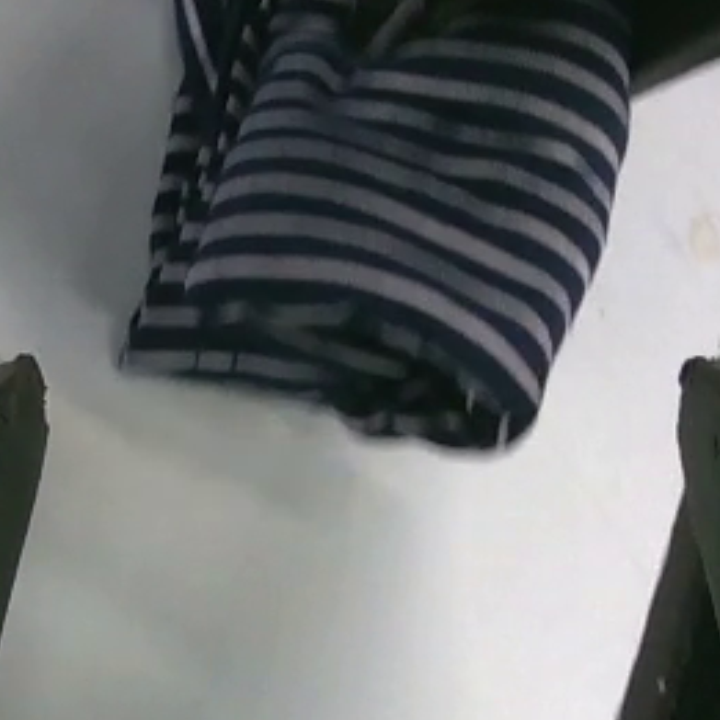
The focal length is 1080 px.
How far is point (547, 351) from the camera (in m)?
0.150
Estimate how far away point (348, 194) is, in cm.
14.9
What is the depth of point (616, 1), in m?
0.160
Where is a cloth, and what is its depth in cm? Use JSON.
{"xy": [382, 216], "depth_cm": 14.8}
